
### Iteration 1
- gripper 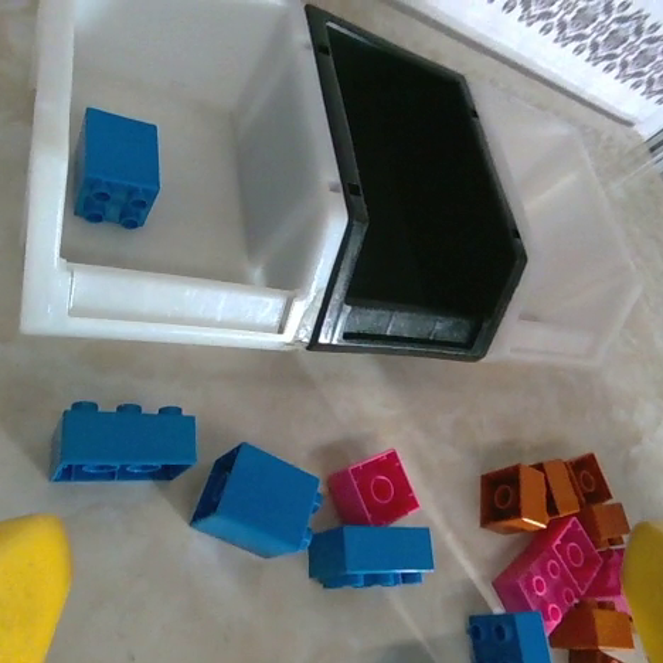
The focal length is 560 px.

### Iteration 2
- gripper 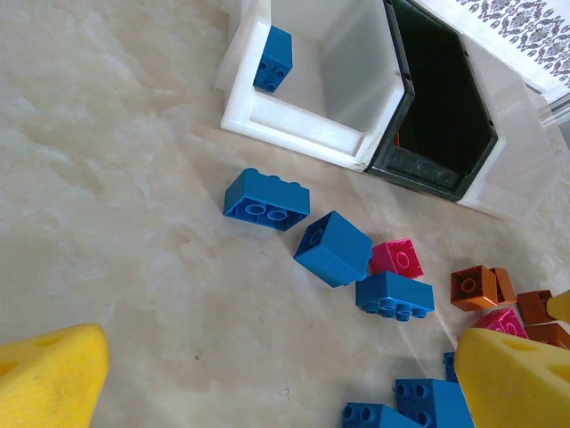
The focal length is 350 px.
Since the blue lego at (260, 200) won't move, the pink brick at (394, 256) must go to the left in the image to meet it.
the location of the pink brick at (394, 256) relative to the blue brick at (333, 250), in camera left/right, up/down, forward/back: 2.2 inches right, 0.4 inches down and 1.8 inches forward
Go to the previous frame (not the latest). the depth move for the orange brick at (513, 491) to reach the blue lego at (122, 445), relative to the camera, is closer
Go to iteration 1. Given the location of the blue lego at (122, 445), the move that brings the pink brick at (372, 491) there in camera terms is 3.7 inches left, 1.3 inches up and 2.4 inches back.
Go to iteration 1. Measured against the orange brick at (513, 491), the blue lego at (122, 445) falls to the left in the image.
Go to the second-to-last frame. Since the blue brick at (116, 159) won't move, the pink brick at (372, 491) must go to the left in the image to meet it.
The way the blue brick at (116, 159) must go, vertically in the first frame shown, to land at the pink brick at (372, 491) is down.
